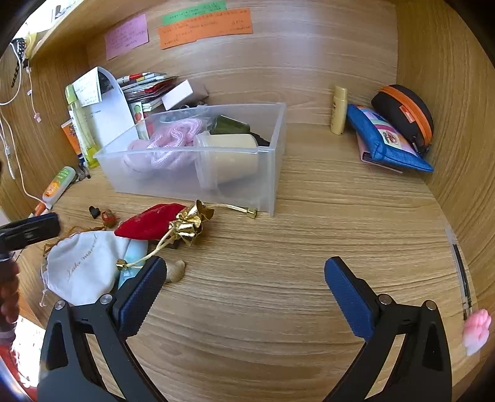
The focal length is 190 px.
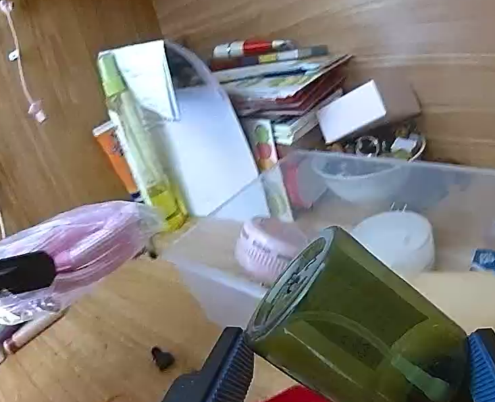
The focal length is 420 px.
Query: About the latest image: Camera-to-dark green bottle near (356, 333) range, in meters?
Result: The z-distance from the camera to the dark green bottle near (356, 333) is 0.090 meters.
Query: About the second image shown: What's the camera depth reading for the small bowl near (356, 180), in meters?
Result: Looking through the camera, the small bowl near (356, 180) is about 0.346 meters away.
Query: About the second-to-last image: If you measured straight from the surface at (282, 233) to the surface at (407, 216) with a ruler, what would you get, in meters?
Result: A straight line from the surface at (282, 233) to the surface at (407, 216) would be 0.172 meters long.
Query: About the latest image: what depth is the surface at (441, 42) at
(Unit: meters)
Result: The range from the camera to the surface at (441, 42) is 0.336 meters.
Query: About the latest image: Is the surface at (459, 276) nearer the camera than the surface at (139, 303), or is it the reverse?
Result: Measured from the camera, the closer of the surface at (459, 276) and the surface at (139, 303) is the surface at (459, 276).
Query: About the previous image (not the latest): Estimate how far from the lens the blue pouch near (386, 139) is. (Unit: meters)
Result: The estimated depth of the blue pouch near (386, 139) from the camera is 0.205 meters.
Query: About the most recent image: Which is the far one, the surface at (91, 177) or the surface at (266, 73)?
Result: Ranking the surface at (91, 177) and the surface at (266, 73) by depth, the farther comes out as the surface at (91, 177).
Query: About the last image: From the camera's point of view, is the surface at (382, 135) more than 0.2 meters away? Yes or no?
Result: Yes.
